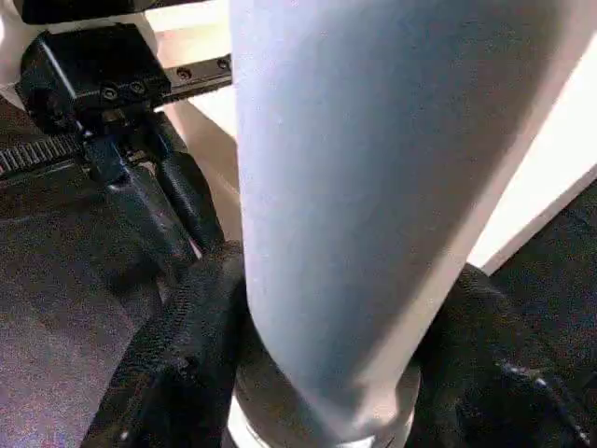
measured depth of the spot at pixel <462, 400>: 3 in.
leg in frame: Yes.
